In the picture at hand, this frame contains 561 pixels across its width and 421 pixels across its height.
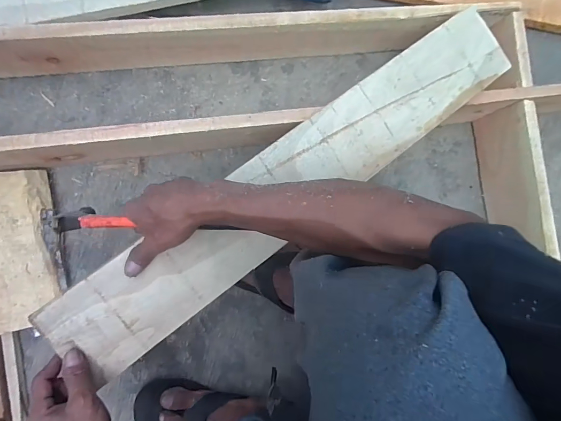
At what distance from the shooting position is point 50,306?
0.41 meters

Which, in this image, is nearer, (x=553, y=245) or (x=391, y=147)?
(x=391, y=147)

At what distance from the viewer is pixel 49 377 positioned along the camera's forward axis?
1.308ft

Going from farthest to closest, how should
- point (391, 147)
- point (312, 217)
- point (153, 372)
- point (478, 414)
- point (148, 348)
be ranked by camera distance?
point (153, 372) → point (391, 147) → point (148, 348) → point (312, 217) → point (478, 414)

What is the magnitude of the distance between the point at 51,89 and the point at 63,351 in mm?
404

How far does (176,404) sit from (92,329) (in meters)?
0.20

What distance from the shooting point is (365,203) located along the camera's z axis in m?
0.32

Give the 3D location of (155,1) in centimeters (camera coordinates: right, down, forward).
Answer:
(-18.8, -31.4, 52.4)

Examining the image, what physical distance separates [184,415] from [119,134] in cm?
42.1

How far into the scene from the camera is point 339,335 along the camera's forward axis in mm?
194

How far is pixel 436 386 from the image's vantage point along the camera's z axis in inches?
6.46

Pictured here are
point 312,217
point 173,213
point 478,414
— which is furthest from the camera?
point 173,213

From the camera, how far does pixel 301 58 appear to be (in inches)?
25.00

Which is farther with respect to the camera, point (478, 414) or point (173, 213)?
point (173, 213)

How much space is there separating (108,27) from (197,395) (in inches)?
21.39

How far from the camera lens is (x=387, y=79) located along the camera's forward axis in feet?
1.68

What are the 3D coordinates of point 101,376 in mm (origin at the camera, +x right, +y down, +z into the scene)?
(-216, 200, 426)

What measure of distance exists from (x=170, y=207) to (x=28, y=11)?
415mm

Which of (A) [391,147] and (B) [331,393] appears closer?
(B) [331,393]

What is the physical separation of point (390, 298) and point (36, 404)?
0.40 meters

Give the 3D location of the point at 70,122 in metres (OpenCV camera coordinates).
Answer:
(-0.338, -0.142, 0.559)

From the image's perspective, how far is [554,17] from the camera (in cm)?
68.4

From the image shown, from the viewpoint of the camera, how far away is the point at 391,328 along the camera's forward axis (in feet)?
0.60
